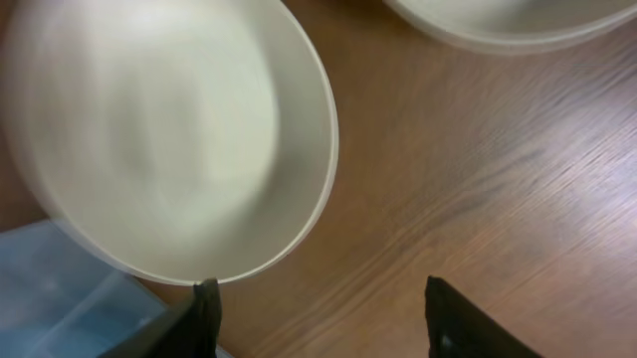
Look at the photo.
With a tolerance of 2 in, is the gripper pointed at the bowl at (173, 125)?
no
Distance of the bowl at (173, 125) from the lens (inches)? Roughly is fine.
9 in
